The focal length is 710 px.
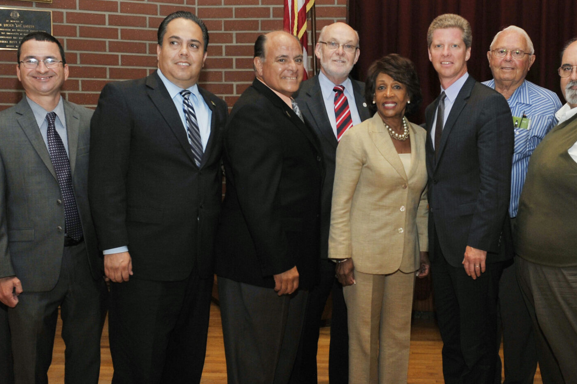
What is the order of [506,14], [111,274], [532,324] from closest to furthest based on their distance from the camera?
[111,274] < [532,324] < [506,14]

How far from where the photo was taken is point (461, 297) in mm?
2936

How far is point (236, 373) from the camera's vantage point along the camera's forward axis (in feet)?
9.46

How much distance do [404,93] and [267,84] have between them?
57 centimetres

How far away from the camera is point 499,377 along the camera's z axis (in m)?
3.25

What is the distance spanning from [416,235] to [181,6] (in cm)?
366

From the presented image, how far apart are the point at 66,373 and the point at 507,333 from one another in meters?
1.98

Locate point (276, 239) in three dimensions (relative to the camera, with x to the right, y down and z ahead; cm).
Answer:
(-4, 18, 277)

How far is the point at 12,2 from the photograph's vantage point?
5.62 metres

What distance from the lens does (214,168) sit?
110 inches

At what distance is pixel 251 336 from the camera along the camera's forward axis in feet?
9.42

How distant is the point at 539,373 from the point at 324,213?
1.97m

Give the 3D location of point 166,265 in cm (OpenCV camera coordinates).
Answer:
(-44, 27, 265)

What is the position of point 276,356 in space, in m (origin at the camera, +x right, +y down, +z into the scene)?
(-0.05, 0.68, 2.93)

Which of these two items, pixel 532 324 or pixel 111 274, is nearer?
pixel 111 274

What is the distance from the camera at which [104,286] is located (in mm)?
3101

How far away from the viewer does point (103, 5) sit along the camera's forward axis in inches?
229

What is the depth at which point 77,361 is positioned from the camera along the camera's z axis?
3.08m

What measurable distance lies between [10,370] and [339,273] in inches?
55.4

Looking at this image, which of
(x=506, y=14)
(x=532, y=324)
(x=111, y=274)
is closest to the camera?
(x=111, y=274)

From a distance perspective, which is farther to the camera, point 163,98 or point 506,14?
point 506,14

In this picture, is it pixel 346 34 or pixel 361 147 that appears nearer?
pixel 361 147

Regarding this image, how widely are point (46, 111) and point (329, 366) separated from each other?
70.4 inches
